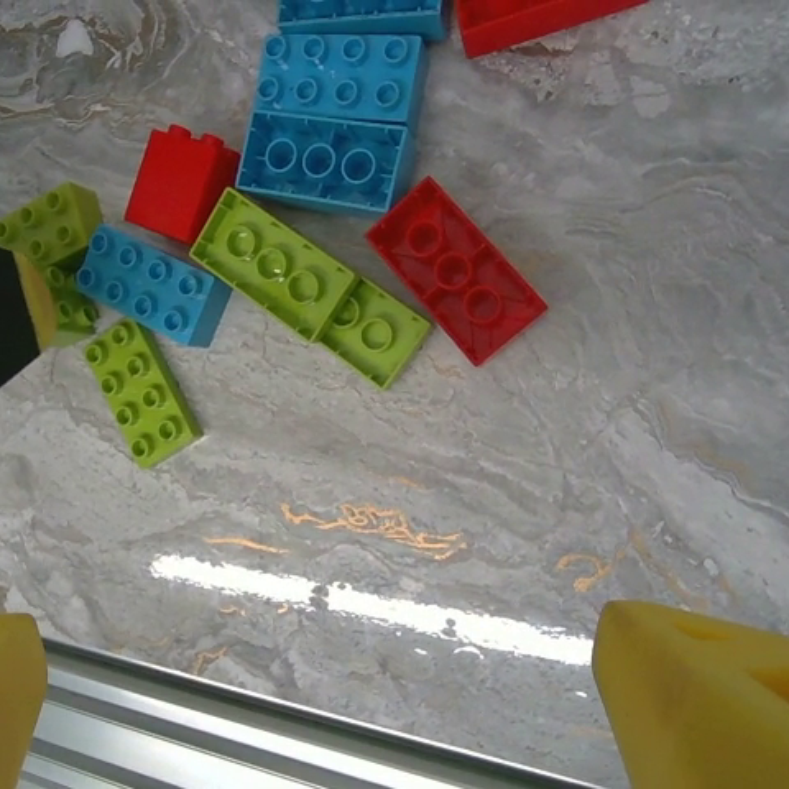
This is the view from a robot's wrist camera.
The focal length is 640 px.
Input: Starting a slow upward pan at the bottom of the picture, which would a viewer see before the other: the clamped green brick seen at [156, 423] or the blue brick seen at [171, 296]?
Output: the clamped green brick
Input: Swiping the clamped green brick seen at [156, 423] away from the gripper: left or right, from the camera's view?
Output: left
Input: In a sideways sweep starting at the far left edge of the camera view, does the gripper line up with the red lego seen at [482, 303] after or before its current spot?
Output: after
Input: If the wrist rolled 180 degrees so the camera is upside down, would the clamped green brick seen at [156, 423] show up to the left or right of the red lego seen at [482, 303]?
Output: right
